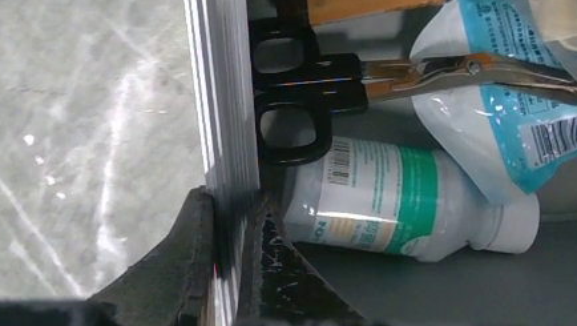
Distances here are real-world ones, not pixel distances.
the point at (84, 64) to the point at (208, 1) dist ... 0.144 meters.
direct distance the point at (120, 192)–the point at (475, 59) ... 0.164 meters.
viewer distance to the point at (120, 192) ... 0.263 meters.
